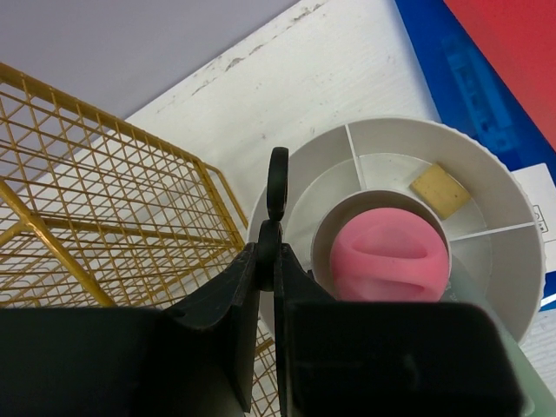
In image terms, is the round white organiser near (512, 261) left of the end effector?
no

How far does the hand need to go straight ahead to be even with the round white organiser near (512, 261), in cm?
0.5 cm

